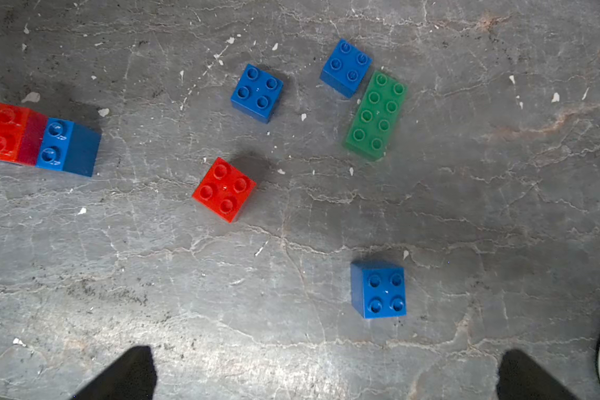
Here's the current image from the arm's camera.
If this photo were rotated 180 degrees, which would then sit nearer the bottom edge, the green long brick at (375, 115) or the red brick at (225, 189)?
The green long brick

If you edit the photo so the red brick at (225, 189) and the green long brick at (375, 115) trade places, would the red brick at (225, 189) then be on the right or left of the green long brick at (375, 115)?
Right

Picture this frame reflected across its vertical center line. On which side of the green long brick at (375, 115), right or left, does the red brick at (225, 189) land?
Right

